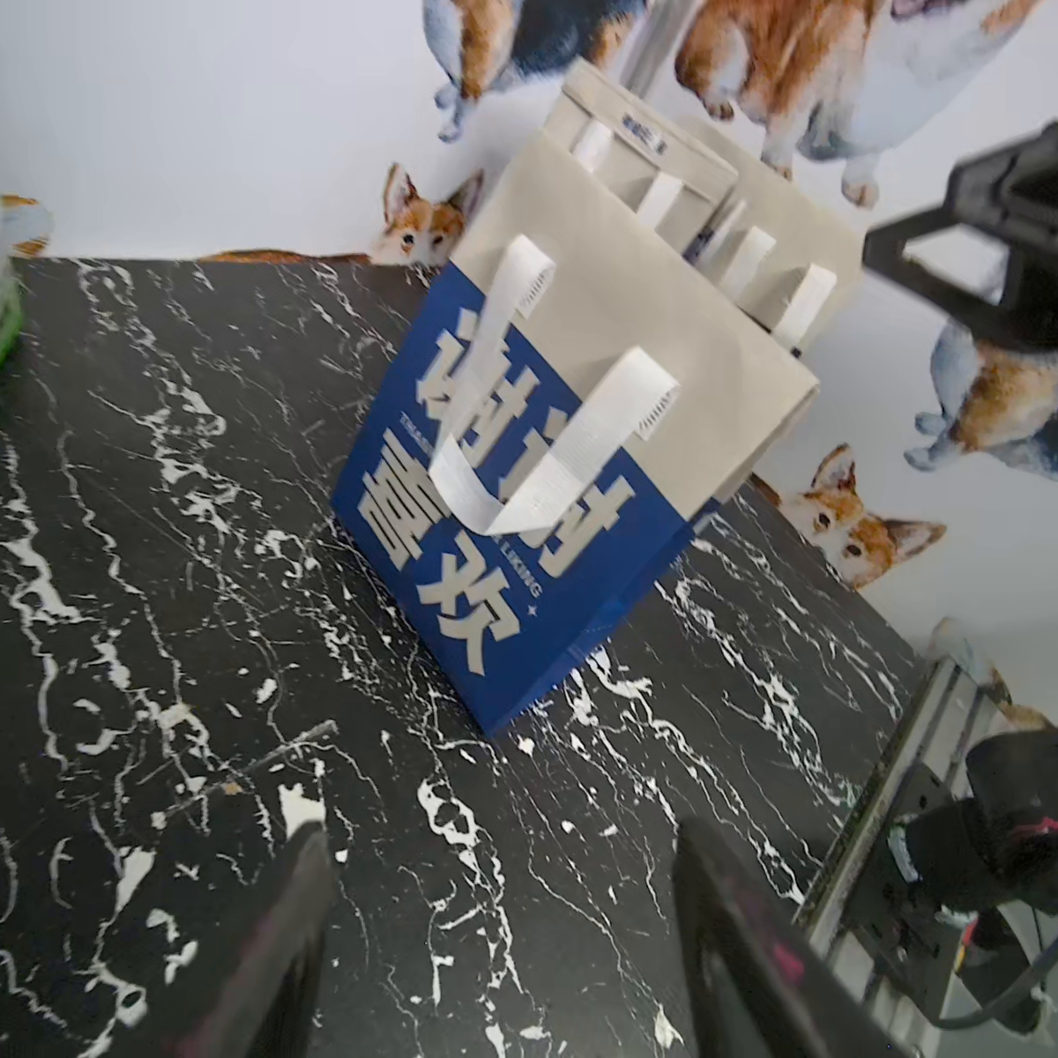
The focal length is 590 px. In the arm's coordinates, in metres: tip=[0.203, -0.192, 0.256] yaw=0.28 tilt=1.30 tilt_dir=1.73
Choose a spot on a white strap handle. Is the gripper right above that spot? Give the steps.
White strap handle: pixel (629, 402)
Going straight down, the gripper lands at: (270, 1046)
Gap right in the image ~ 0.073 m
Gap up in the image ~ 0.199 m
Image right, in the arm's axes = (cos(yaw), sin(yaw)) = (cos(0.28), sin(0.28)) = (0.961, 0.276)
Image up, in the arm's axes = (-sin(yaw), cos(yaw)) = (-0.276, 0.961)
Move = gap right * image right + gap up * image up = 0.073 * (0.961, 0.276) + 0.199 * (-0.276, 0.961) = (0.015, 0.211) m
Goal = tip + move = (0.203, -0.192) + (0.015, 0.211) = (0.218, 0.019) m
Distance to move = sqrt(0.015**2 + 0.211**2) = 0.212 m
Lined up (within 0.02 m)? 0.212 >= 0.02, so no
